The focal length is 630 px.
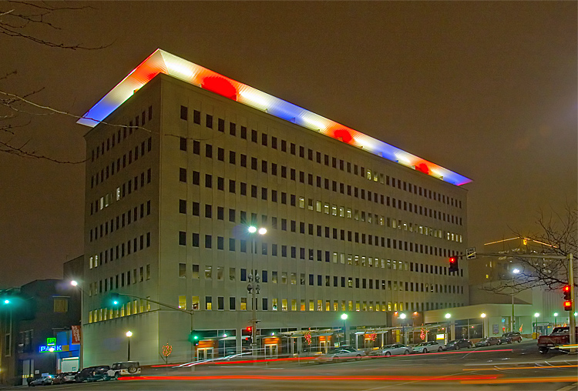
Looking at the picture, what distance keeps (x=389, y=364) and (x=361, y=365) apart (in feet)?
6.29

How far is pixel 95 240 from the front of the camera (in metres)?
78.6

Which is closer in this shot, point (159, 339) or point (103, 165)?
point (159, 339)

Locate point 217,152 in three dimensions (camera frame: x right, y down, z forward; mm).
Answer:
(-7794, -4761, 68562)

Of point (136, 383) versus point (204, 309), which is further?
point (204, 309)

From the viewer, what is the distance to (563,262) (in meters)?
33.8

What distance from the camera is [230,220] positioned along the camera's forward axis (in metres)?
69.1

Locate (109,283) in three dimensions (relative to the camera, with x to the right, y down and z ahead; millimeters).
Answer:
(-21110, 10352, 73562)

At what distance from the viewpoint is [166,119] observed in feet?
210

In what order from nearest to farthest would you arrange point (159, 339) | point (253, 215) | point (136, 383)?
point (136, 383) → point (159, 339) → point (253, 215)

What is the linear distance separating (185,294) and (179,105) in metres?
19.6

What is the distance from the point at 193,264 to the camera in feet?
213

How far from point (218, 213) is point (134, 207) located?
9327 millimetres

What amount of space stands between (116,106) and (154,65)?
10.3 metres

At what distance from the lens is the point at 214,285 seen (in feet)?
218

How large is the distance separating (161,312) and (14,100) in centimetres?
5430

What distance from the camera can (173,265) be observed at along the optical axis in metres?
63.1

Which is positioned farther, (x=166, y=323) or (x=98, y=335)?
(x=98, y=335)

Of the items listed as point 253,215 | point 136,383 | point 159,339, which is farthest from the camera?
point 253,215

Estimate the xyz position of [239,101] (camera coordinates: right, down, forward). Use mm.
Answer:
(-5792, -10910, 73062)

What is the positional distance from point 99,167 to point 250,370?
4586 centimetres

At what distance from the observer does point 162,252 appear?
6244 centimetres

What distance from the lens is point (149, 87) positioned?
6669 cm
